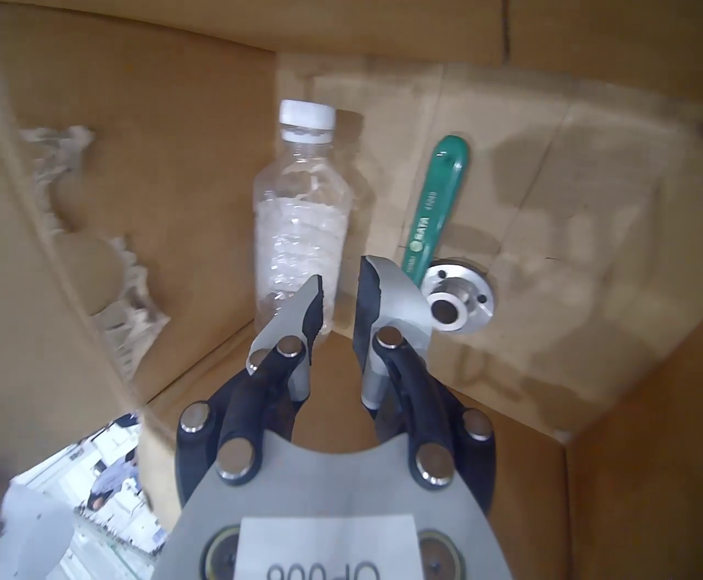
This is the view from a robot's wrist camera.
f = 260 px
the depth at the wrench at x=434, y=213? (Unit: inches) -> About 6.2 inches.
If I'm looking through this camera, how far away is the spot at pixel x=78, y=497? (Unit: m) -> Close to 2.699 metres.
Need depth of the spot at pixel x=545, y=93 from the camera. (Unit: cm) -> Roughly 11.3 centimetres from the viewpoint.
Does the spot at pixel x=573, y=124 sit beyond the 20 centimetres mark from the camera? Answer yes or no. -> no
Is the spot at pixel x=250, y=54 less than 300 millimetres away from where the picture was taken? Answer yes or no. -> yes
